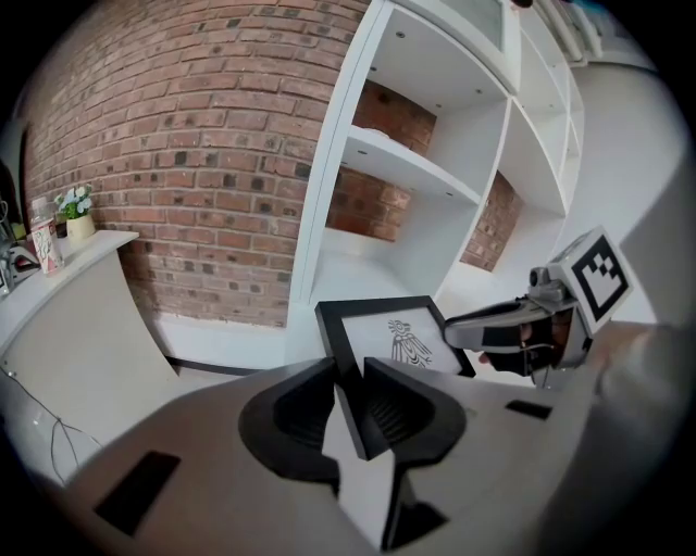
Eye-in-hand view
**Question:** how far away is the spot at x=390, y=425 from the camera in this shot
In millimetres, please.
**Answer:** 71 mm.

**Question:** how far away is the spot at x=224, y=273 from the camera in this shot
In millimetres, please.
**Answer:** 500 mm.

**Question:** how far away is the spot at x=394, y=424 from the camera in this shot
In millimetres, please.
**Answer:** 68 mm.

